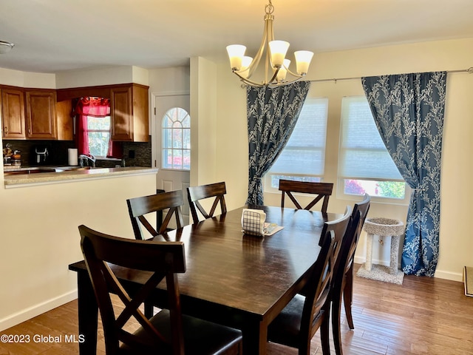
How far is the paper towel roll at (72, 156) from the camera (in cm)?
553.5
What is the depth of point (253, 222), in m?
2.05
